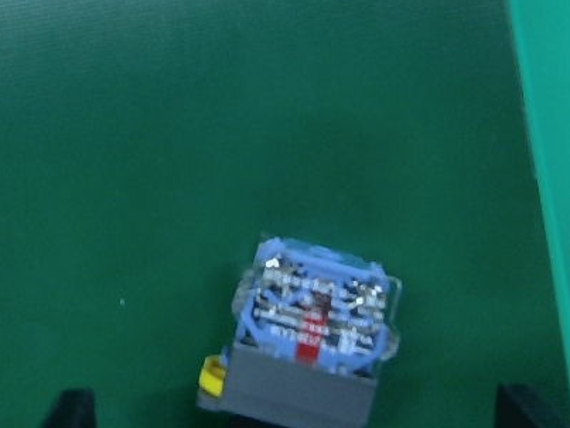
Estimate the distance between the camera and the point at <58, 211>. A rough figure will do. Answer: Around 16 centimeters.
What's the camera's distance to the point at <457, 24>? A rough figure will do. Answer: Around 16 centimeters.
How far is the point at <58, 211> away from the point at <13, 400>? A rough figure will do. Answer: Around 5 centimeters.
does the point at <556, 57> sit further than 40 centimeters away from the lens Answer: No.
